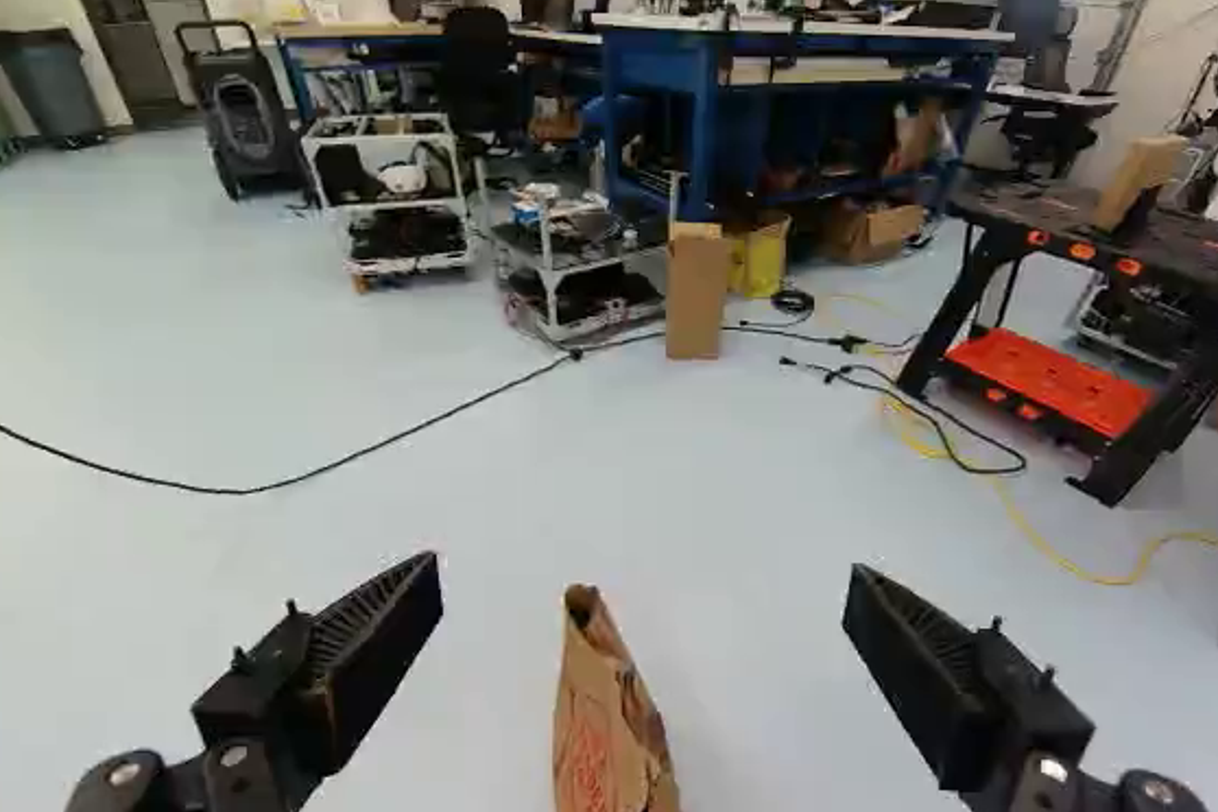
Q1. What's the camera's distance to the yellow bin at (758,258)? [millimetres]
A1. 2249

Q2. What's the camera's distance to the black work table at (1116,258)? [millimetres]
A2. 1170

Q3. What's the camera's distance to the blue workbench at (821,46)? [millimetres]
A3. 1795

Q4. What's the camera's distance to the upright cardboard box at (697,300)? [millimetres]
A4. 1820

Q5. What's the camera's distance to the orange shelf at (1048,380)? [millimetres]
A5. 1606

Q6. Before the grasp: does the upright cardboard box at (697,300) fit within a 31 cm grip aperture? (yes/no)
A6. yes

